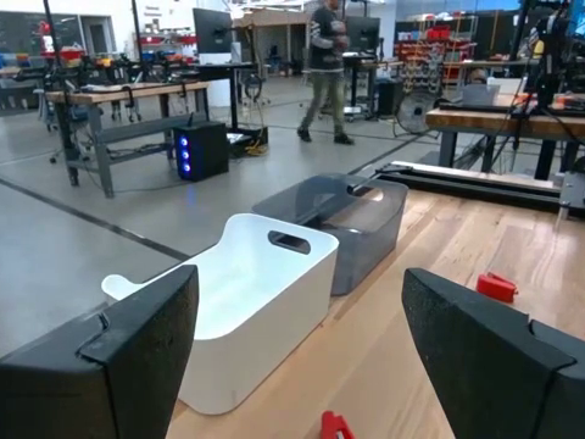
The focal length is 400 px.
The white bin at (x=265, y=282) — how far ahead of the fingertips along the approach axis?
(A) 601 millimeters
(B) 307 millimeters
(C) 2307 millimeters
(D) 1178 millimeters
(B) 307 millimeters
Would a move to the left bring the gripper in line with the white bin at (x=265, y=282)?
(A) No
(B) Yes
(B) Yes
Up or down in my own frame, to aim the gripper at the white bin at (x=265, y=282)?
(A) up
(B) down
(B) down
